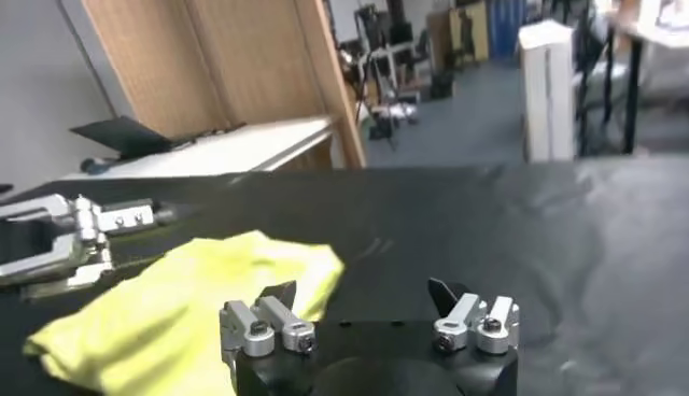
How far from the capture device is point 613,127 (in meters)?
2.511

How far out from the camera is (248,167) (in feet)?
3.263

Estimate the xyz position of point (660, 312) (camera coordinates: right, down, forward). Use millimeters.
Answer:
(227, 78, 254)

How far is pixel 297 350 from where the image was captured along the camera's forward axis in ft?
0.478

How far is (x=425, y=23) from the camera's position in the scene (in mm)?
5804

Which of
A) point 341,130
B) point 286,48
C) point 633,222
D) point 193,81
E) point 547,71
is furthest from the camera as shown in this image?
point 193,81

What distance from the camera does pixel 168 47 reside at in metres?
2.031

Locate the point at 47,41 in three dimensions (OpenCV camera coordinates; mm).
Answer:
(-2591, -1415, 3054)

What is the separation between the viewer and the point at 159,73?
6.650ft

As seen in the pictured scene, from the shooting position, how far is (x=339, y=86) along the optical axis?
46.43 inches

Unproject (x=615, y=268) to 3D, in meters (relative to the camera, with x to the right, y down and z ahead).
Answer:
(0.231, 0.055, 0.301)

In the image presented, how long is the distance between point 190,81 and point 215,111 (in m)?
0.232

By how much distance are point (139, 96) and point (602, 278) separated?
228.1 centimetres

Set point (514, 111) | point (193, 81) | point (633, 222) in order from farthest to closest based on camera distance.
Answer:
point (514, 111)
point (193, 81)
point (633, 222)

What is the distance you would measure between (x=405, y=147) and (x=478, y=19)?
3.589m

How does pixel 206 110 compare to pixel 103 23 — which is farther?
pixel 206 110

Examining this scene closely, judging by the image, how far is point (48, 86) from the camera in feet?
10.083

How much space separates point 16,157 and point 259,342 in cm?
395.0

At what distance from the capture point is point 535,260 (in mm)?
334

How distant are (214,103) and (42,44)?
6.726ft

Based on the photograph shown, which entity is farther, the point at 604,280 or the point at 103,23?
the point at 103,23

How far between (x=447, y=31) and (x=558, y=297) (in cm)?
642.3
